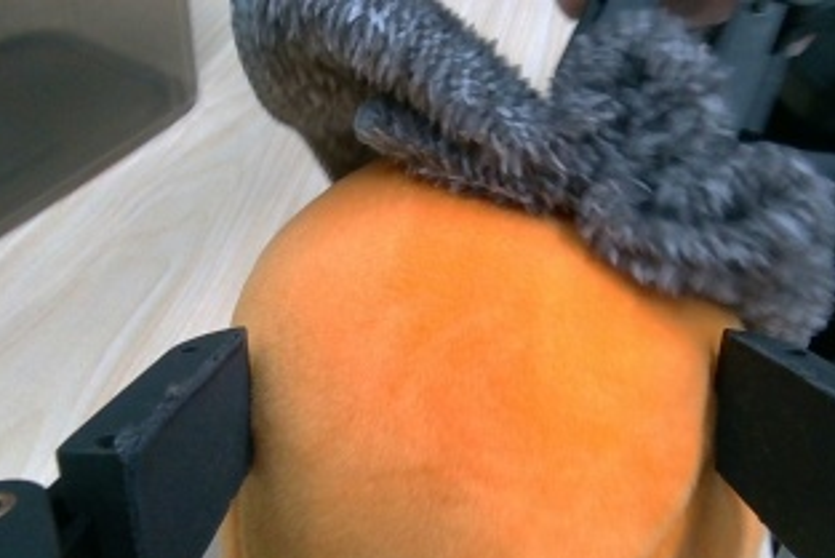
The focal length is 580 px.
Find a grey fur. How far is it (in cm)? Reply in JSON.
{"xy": [702, 209], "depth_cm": 9.3}
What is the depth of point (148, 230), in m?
0.236
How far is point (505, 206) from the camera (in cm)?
9.1
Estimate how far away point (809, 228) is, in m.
0.096
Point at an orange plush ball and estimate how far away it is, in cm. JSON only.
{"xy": [486, 500], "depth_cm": 7.8}
